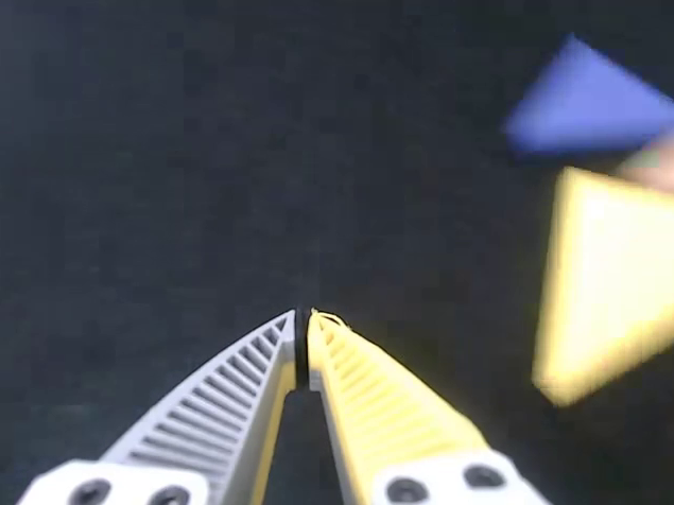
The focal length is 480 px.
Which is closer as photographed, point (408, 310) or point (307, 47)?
point (408, 310)

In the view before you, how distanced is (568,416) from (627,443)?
1.8 centimetres

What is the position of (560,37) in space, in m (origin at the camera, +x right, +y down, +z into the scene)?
(0.082, -0.079, 0.178)

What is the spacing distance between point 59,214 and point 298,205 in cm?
7.9

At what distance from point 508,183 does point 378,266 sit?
5.3cm

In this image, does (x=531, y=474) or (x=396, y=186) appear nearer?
(x=531, y=474)

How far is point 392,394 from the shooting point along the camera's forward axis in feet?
0.323

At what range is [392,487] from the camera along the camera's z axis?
7.2 cm

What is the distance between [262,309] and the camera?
0.496 ft

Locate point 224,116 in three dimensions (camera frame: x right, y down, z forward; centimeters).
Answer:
(-3.9, -4.8, 16.8)

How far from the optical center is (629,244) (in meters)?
0.152

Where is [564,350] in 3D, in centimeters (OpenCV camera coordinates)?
(6.6, 2.8, 14.3)

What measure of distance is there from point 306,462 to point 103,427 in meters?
0.060

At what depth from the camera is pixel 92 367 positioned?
145 millimetres

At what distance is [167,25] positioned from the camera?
17.7 centimetres

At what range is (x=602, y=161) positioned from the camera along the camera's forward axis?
0.166 metres

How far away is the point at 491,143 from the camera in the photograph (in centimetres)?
16.7

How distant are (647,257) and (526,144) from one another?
0.050 metres

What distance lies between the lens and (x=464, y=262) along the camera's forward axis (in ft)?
0.512

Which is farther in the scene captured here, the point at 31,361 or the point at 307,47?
the point at 307,47

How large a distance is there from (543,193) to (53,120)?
17.0 centimetres
